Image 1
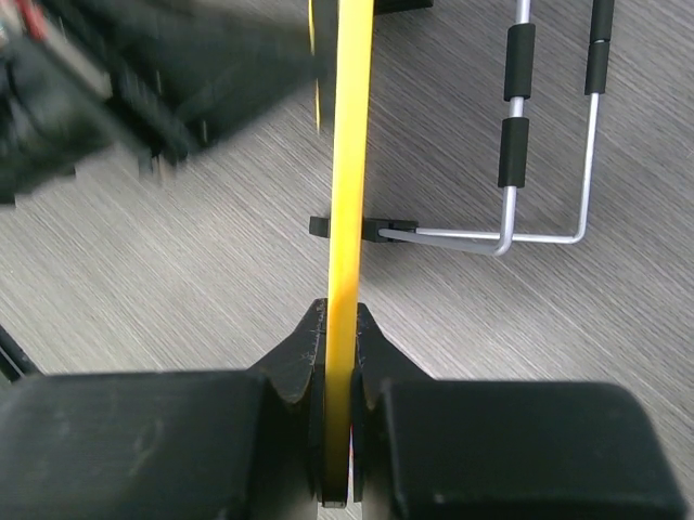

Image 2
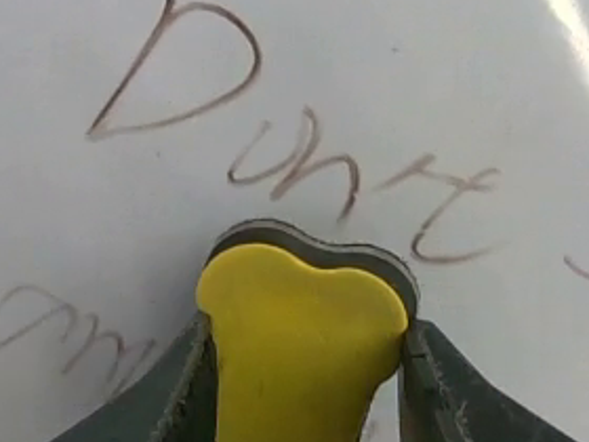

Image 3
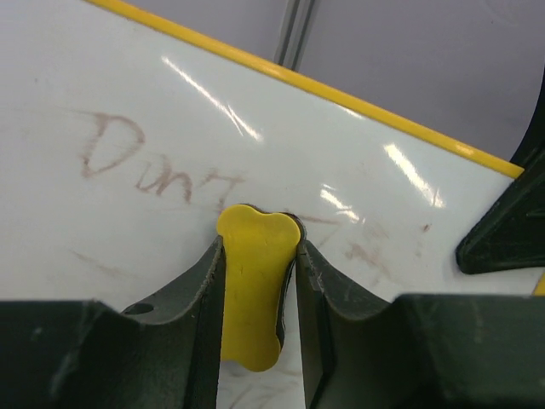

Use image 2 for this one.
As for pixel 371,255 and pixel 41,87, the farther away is pixel 41,87.
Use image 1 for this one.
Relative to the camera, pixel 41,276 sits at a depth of 40.7 cm.
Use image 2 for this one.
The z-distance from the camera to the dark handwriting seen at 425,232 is 16.9 cm.
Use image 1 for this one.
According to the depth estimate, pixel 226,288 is 34.5 cm from the camera.
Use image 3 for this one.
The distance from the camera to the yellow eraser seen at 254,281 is 13.8 cm.
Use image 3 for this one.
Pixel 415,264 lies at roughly 15.4 cm from the camera.
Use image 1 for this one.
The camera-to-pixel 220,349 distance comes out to 35.3 cm.
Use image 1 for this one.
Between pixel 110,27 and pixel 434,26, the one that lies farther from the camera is pixel 434,26.
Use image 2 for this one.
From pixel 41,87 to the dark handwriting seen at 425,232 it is 8.2 cm.
